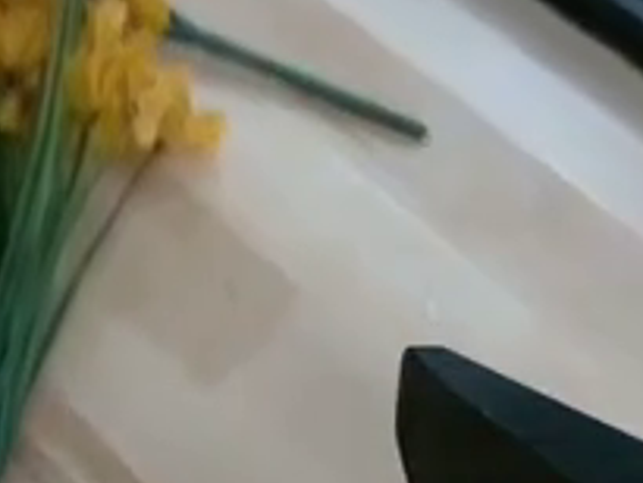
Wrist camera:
pixel (111,334) range from camera: 291 mm
3D distance between pixel (421,139) and pixel (67,214): 121 mm
deeper of pixel (249,108) and pixel (45,239): pixel (249,108)
depth reading for pixel (343,302): 312 mm
